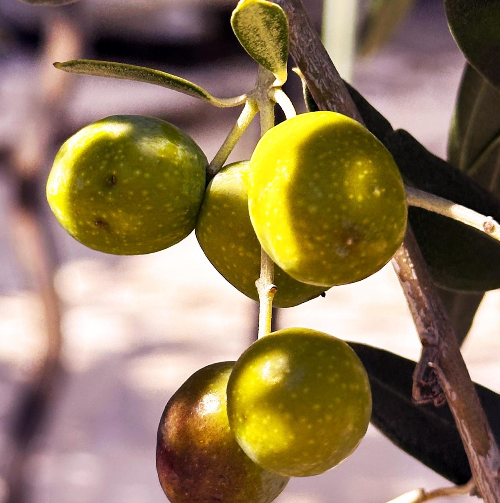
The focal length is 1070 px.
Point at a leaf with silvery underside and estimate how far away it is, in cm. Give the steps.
Position in the image: (140, 77)
Opposite edges: (54, 64), (241, 100)
Size in pixels = √((241 - 54)² + (100 - 64)²) = 190 px
True size ≈ 2.4 cm
Depth = focal length × true size / size in pixels = 1070 × 2.4 / 190 = 13.5 cm
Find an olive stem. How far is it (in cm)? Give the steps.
Position in the image: (265, 259)
Opposite edges: (261, 66), (265, 334)
Size in pixels = √((265 - 261)² + (334 - 66)²) = 268 px
True size ≈ 3.2 cm
Depth = focal length × true size / size in pixels = 1070 × 3.2 / 268 = 12.8 cm
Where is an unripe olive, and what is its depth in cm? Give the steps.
Position in the image: (325, 199)
Opposite edges: (290, 119), (360, 279)
Size in pixels = √((360 - 290)² + (279 - 119)²) = 175 px
True size ≈ 1.9 cm
Depth = focal length × true size / size in pixels = 1070 × 1.9 / 175 = 11.6 cm
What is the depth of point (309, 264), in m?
0.12
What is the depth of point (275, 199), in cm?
11.7
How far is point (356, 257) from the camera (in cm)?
11.7
